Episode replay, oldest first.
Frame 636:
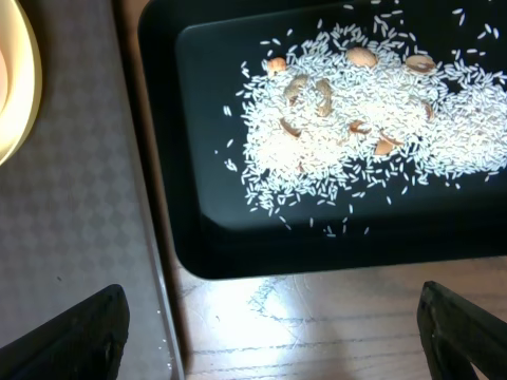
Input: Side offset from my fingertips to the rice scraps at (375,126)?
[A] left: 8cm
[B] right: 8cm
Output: B
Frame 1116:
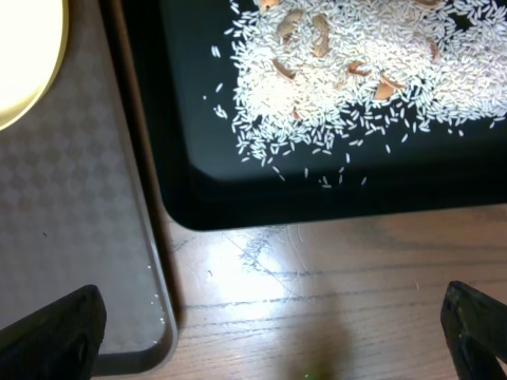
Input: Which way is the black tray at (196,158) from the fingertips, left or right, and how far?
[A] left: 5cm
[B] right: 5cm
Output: A
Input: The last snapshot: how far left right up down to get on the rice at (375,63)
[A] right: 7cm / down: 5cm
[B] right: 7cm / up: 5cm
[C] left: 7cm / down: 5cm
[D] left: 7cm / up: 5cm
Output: B
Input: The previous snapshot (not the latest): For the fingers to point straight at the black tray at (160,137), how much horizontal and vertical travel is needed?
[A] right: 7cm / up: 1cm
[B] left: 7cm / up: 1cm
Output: B
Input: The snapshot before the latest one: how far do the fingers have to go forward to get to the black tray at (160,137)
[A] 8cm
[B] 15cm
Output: B
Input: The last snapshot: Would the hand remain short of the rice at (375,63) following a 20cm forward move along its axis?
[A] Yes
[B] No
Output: B
